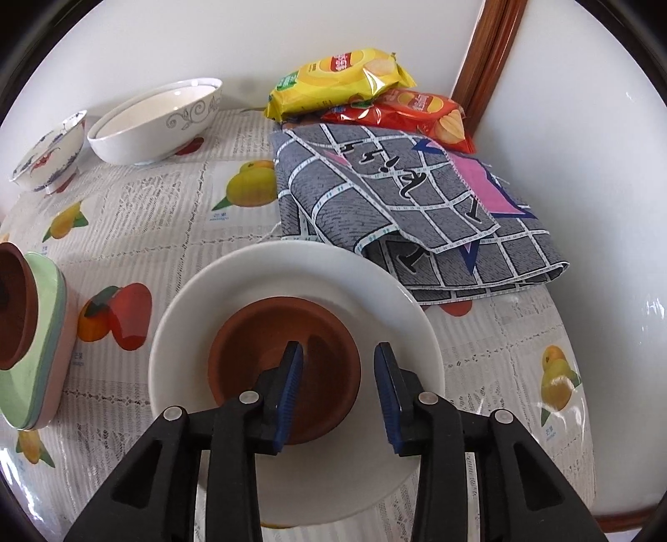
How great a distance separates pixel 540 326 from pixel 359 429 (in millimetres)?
206

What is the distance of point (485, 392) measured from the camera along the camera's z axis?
0.503ft

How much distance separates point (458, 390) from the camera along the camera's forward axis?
0.152 meters

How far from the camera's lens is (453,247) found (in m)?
0.191

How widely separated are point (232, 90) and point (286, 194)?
1.040 feet

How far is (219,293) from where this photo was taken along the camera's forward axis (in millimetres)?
109

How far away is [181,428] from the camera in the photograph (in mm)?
57

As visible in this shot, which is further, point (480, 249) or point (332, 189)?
point (480, 249)

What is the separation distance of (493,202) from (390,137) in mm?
122

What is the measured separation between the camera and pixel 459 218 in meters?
0.200

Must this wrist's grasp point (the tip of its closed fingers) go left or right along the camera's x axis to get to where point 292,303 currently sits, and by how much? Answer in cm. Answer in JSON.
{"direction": "left", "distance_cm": 2.3}

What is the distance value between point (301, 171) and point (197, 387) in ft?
0.469

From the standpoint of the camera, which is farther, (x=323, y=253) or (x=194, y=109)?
(x=194, y=109)

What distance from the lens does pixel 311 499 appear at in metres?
0.076

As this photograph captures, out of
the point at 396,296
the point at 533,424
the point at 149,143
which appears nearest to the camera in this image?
the point at 396,296

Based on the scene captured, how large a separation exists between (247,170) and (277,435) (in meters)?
0.234

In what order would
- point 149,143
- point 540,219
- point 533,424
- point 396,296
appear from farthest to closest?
point 540,219 > point 149,143 > point 533,424 > point 396,296

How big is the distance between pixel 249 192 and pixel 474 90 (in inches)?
18.71

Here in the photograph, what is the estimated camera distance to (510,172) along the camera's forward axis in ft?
1.171

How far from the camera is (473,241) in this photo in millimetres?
199

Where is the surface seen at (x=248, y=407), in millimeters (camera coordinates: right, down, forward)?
(-28, 38, 69)

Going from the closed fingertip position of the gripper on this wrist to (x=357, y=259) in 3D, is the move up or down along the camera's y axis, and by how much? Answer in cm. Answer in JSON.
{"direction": "up", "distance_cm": 4.9}

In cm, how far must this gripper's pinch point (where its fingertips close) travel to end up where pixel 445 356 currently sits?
8.2

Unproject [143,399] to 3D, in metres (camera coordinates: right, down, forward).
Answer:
(-0.123, 0.072, 0.115)

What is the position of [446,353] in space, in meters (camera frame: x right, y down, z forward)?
(0.075, 0.048, 0.165)

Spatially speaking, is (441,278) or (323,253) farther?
(441,278)

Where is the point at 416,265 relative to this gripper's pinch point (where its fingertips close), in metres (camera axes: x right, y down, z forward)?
(0.053, -0.050, 0.046)
